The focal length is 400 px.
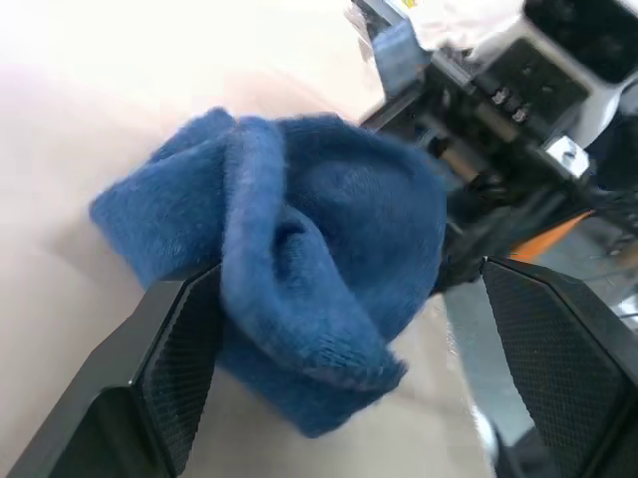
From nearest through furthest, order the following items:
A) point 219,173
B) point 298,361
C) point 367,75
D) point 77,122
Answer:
point 298,361
point 219,173
point 77,122
point 367,75

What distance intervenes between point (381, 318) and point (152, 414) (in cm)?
6.4

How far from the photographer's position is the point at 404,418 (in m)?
0.139

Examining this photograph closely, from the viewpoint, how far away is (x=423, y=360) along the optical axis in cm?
16.2

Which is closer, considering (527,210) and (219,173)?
(219,173)

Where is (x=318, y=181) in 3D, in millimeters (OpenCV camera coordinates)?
(0, -17, 117)

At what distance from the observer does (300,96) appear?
233 millimetres

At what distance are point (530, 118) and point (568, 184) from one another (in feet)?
0.089

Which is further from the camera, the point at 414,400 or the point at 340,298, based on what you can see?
the point at 414,400

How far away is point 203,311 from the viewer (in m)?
0.077

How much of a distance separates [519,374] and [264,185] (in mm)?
67

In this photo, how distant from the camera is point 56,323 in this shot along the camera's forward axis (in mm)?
90

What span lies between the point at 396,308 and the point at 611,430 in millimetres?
57

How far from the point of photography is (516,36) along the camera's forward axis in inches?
5.60

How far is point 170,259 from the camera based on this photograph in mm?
94

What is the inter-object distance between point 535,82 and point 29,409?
6.77 inches

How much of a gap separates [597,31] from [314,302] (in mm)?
137

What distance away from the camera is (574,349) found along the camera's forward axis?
0.066 meters

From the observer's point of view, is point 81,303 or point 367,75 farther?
point 367,75

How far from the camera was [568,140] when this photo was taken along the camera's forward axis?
143 mm

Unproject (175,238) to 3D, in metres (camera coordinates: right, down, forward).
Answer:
(-0.034, 0.000, 0.094)

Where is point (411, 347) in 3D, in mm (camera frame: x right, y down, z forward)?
(38, 44, 162)

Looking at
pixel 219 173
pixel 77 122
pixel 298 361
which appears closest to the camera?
pixel 298 361
